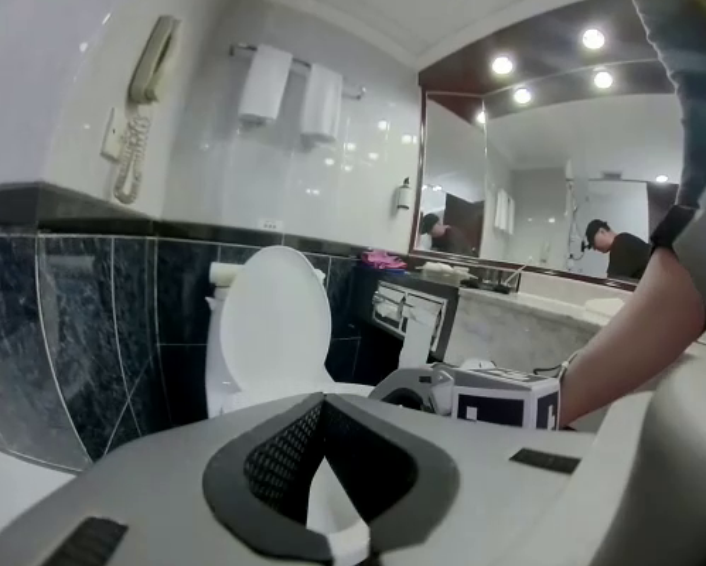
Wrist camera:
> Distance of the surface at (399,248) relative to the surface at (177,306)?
Straight line: 42.4 inches.
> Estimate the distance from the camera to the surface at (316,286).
The camera is 27.3 inches from the surface at (316,286).
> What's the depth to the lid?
24.3 inches.
